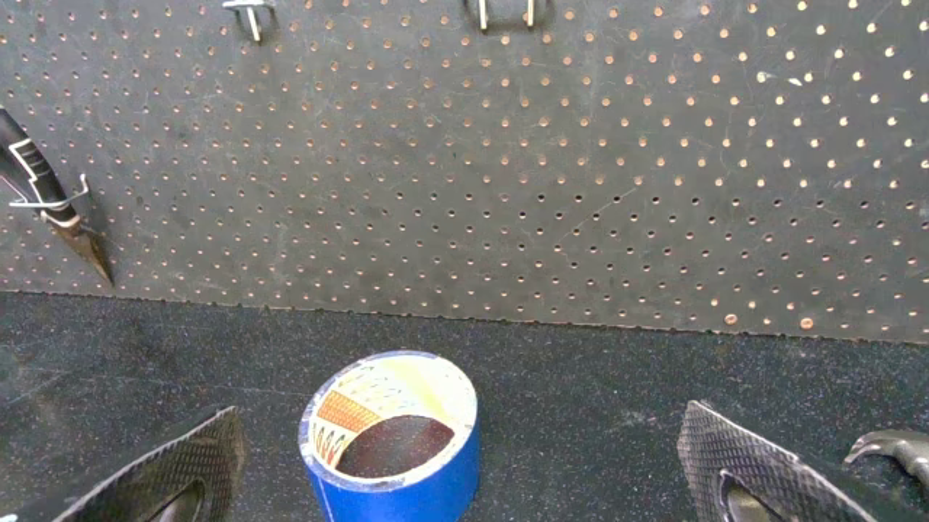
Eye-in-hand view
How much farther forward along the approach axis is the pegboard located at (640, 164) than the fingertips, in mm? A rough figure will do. 237 mm
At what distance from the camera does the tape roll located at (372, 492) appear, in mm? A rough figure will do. 198 mm
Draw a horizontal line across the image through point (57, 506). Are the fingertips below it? nope
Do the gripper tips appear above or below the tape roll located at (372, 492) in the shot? above
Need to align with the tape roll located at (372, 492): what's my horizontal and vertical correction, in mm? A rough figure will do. left: 39 mm and down: 103 mm
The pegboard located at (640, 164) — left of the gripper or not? nope
